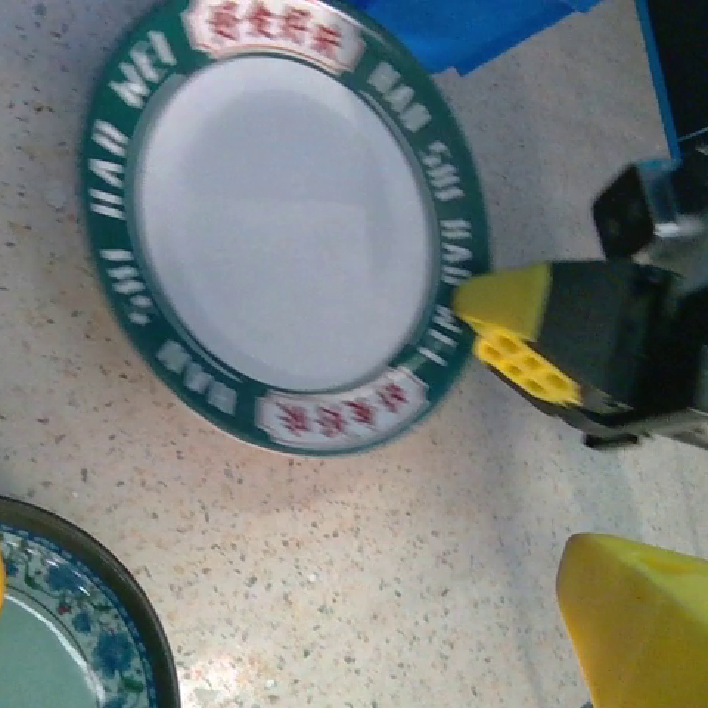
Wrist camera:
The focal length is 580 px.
A hand reaching in from which edge of the photo is more likely to knock the small blue flower at [114, 652], left or right?

left

Which image direction, left or right, takes a centred tool toward the blue bin at [462, 33]?

right

